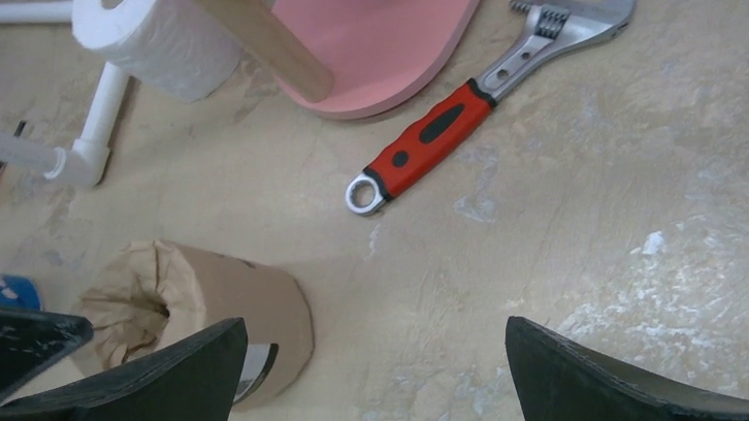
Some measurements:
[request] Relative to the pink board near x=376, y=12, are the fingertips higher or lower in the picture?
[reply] lower
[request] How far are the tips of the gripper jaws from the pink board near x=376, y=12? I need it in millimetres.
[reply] 290
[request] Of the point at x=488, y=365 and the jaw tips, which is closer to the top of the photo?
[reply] the jaw tips
